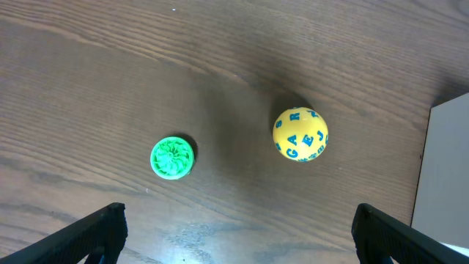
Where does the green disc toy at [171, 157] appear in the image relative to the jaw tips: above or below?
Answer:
above
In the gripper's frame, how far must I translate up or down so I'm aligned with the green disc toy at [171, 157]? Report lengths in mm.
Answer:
81mm down
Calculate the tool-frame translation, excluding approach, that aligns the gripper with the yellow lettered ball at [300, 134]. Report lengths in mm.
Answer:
71mm right, 45mm down
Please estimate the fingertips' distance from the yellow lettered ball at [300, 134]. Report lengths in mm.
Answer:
183mm
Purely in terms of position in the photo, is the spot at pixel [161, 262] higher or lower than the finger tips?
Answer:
lower
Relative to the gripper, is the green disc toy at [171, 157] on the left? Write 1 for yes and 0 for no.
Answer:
1
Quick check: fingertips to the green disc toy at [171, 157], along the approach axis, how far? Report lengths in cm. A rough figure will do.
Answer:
17cm
